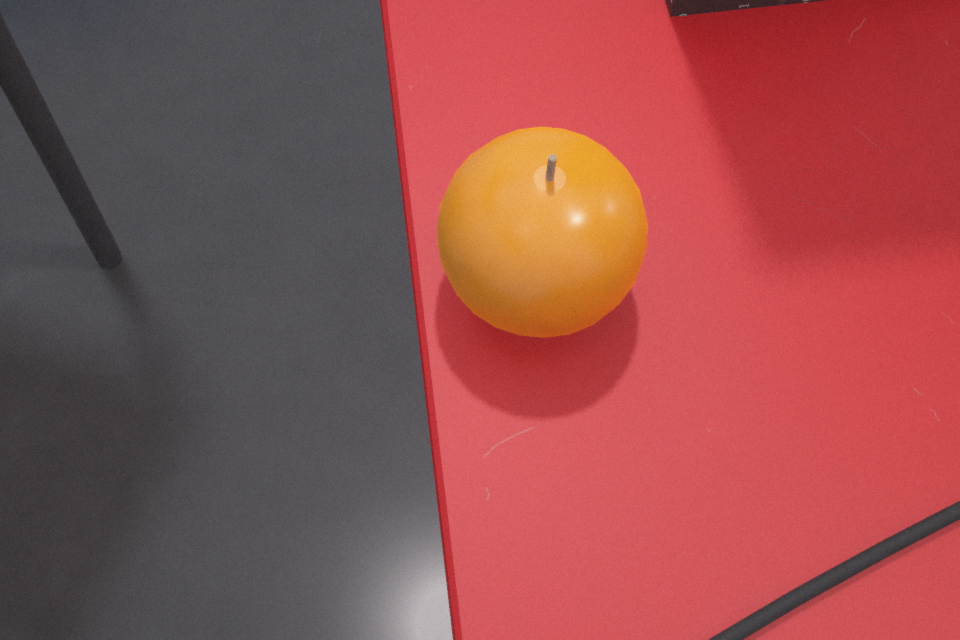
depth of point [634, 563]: 33.6 centimeters.
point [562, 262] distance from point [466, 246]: 2.9 centimeters.
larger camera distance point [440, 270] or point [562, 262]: Point [440, 270].
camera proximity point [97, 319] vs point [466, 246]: Point [466, 246].
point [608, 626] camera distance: 32.7 centimeters.
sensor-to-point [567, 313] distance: 33.3 centimeters.
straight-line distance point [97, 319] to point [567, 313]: 99.8 centimeters.
